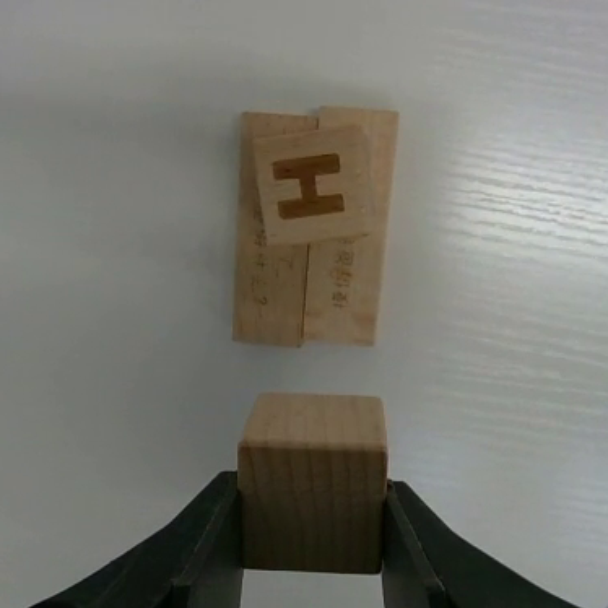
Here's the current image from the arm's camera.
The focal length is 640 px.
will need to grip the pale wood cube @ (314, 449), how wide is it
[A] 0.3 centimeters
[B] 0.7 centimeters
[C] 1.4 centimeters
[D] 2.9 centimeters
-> D
